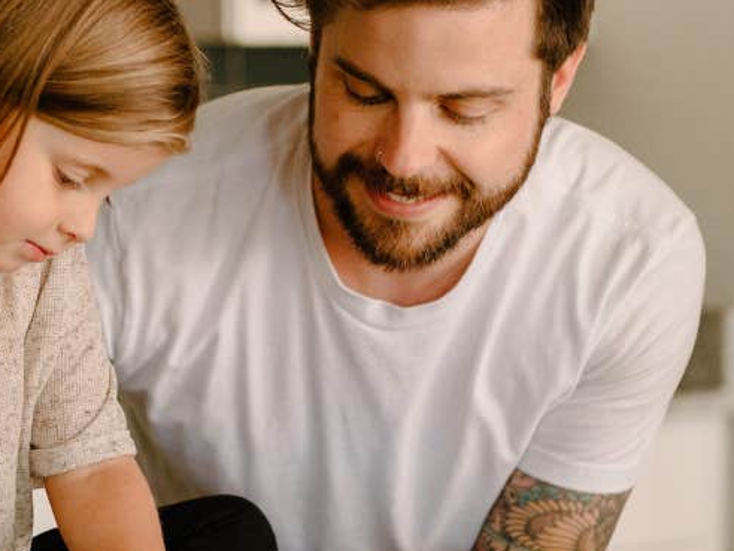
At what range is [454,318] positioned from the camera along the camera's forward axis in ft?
6.12

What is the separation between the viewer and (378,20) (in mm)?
1654

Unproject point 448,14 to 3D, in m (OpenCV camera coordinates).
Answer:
(0.07, -0.21, 1.66)

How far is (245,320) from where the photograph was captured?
74.2 inches

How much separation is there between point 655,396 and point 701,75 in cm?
147

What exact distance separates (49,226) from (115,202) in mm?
420

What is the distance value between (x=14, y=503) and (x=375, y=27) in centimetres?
48

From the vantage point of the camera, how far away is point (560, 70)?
6.02 feet

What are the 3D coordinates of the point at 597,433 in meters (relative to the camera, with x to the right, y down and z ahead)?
(0.22, 0.15, 1.90)

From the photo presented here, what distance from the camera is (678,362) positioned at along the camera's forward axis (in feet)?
6.38

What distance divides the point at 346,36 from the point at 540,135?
247 millimetres

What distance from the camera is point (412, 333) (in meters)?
1.86

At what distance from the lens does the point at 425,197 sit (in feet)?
5.58

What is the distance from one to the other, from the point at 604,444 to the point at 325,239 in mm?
323

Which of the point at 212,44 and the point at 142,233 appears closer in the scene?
the point at 142,233

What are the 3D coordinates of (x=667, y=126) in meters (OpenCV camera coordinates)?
(0.50, -0.25, 3.38)

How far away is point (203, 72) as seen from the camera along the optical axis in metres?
1.57

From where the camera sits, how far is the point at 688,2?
10.9 feet

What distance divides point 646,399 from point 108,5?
2.30 ft

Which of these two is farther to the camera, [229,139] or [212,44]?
[212,44]
